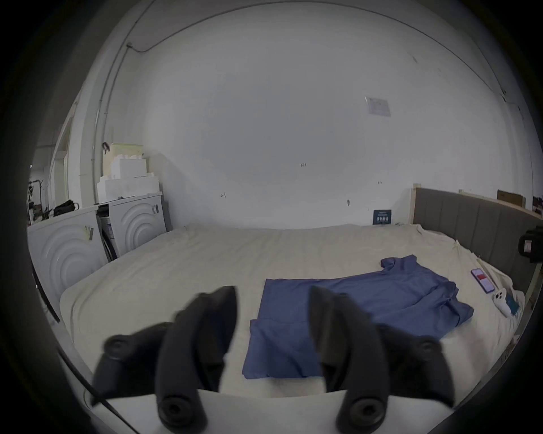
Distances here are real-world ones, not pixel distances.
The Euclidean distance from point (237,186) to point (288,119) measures 64.6 cm.
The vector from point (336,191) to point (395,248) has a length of 60.3 cm.
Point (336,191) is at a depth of 111.0 cm.
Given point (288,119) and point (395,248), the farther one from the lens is point (288,119).
